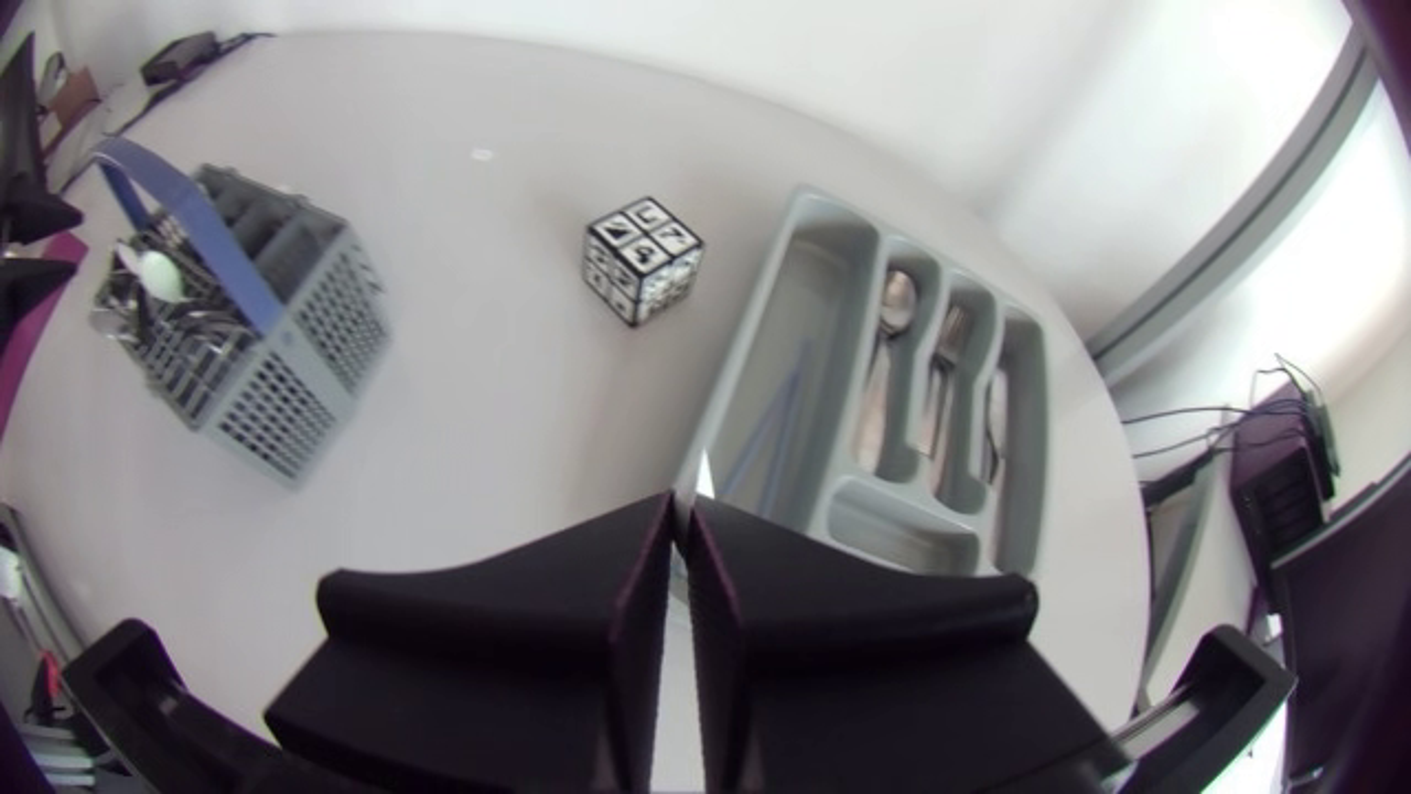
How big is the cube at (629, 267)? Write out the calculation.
Physical span: about 7.9 cm
Endpoints: (601, 297), (677, 220)
Apparent span = sqrt((677 - 601)^2 + (297 - 220)^2) = 108 px
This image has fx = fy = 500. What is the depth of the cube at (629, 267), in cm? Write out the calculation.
Distance = focal length * physical span / apparent span = 500 * 7.9 / 108 = 36.6 cm
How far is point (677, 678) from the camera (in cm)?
26.1
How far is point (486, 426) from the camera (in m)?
0.315
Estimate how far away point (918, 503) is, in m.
0.297
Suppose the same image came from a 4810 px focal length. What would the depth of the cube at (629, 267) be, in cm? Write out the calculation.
Distance = focal length * physical span / apparent span = 4810 * 7.9 / 108 = 351.8 cm
